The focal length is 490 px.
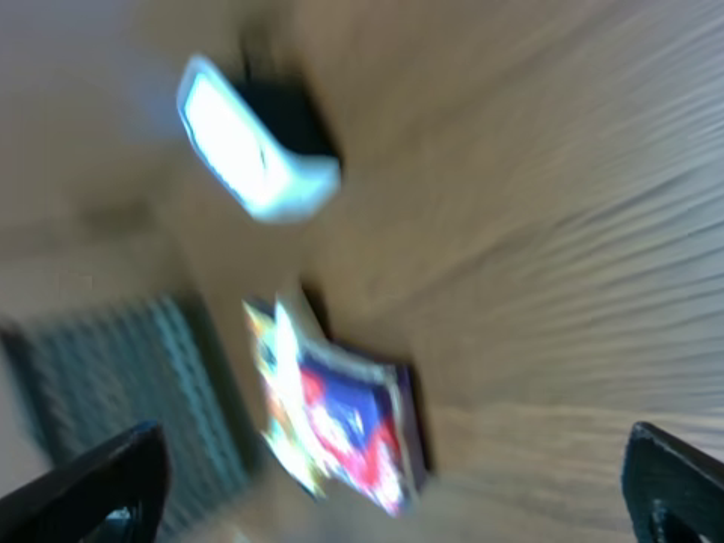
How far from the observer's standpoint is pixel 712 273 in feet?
0.725

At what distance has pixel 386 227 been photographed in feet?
1.325

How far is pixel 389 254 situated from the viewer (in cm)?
41.1

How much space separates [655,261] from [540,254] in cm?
6.8

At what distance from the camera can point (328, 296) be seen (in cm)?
50.9

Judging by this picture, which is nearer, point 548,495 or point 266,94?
point 548,495

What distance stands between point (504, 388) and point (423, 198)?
0.151 m

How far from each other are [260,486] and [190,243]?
17.50 inches

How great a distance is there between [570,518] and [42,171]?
69.4cm

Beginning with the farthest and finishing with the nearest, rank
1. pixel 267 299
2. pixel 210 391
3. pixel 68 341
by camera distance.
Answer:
pixel 210 391
pixel 68 341
pixel 267 299

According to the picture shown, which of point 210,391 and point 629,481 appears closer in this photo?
point 629,481

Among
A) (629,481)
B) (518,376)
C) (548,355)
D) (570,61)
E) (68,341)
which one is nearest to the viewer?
(629,481)

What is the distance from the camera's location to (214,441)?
2.572 ft

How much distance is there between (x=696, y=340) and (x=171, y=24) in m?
0.455

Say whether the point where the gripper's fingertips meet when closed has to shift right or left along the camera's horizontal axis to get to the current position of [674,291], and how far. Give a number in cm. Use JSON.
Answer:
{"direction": "right", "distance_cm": 15.3}

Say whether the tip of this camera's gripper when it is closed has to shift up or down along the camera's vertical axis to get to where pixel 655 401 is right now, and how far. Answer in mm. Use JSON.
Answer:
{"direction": "down", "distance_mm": 38}

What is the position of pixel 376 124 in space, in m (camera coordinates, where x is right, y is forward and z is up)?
(0.012, 0.380, 0.114)

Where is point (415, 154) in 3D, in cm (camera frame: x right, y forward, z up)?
(3.9, 35.4, 8.5)

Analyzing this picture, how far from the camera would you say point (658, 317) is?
24.7cm

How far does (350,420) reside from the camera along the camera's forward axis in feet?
1.386

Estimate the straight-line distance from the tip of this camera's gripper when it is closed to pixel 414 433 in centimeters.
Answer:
36.1

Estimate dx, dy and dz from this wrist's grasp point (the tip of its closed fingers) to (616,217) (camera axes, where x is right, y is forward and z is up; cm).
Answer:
(12.9, 15.6, 6.3)

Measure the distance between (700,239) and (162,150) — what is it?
651 millimetres

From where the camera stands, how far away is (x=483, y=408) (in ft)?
1.221

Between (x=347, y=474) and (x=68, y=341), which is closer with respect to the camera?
(x=347, y=474)

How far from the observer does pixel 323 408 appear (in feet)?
1.503

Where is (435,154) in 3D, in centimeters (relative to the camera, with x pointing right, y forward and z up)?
(5.2, 34.0, 8.2)
